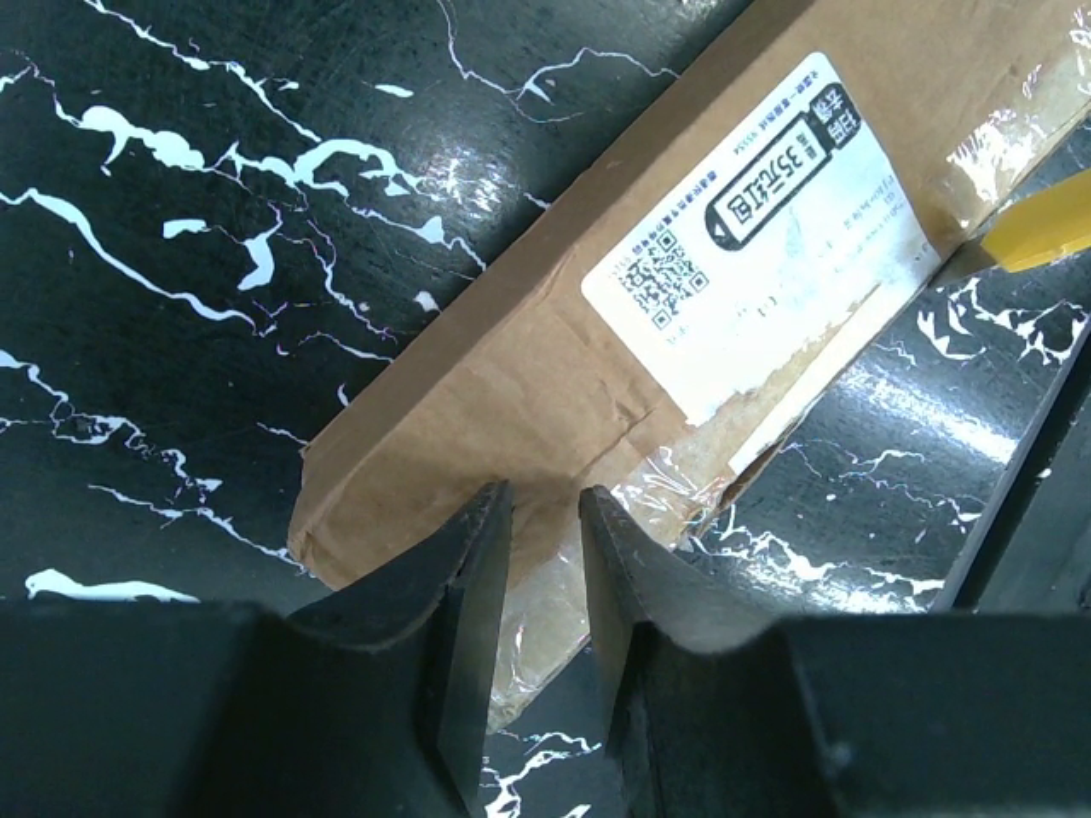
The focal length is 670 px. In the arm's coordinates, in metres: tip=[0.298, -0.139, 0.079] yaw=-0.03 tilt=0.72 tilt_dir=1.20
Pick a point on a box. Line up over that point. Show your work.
Box: at (645, 341)
Spot straight below the gripper: (539, 500)
Gap right in the image ~ 0.024 m
Gap up in the image ~ 0.036 m
Image right, in the arm's axes = (cos(yaw), sin(yaw)) = (cos(-0.03), sin(-0.03)) = (1.000, -0.030)
Image up, in the arm's axes = (-sin(yaw), cos(yaw)) = (0.030, 1.000)
Move = gap right * image right + gap up * image up = 0.024 * (1.000, -0.030) + 0.036 * (0.030, 1.000) = (0.025, 0.035) m
New position = tip + move = (0.298, -0.139) + (0.025, 0.035) = (0.323, -0.104) m
Length of the move = sqrt(0.025**2 + 0.035**2) = 0.043 m
Lined up before the move (within 0.02 m)? 0.043 >= 0.02, so no
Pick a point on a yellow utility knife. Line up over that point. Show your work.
Yellow utility knife: at (1044, 229)
Spot straight below the gripper: (539, 500)
Gap right in the image ~ 0.102 m
Gap up in the image ~ 0.061 m
Image right, in the arm's axes = (cos(yaw), sin(yaw)) = (cos(-0.03), sin(-0.03)) = (1.000, -0.030)
Image up, in the arm's axes = (-sin(yaw), cos(yaw)) = (0.030, 1.000)
Move = gap right * image right + gap up * image up = 0.102 * (1.000, -0.030) + 0.061 * (0.030, 1.000) = (0.104, 0.058) m
New position = tip + move = (0.298, -0.139) + (0.104, 0.058) = (0.402, -0.081) m
Length of the move = sqrt(0.104**2 + 0.058**2) = 0.119 m
Lined up before the move (within 0.02 m)? 0.119 >= 0.02, so no
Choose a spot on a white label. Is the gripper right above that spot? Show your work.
White label: at (793, 222)
Spot straight below the gripper: (539, 500)
Gap right in the image ~ 0.058 m
Gap up in the image ~ 0.063 m
Image right, in the arm's axes = (cos(yaw), sin(yaw)) = (cos(-0.03), sin(-0.03)) = (1.000, -0.030)
Image up, in the arm's axes = (-sin(yaw), cos(yaw)) = (0.030, 1.000)
Move = gap right * image right + gap up * image up = 0.058 * (1.000, -0.030) + 0.063 * (0.030, 1.000) = (0.060, 0.061) m
New position = tip + move = (0.298, -0.139) + (0.060, 0.061) = (0.358, -0.078) m
Length of the move = sqrt(0.060**2 + 0.061**2) = 0.086 m
Lined up (within 0.02 m)? 0.086 >= 0.02, so no
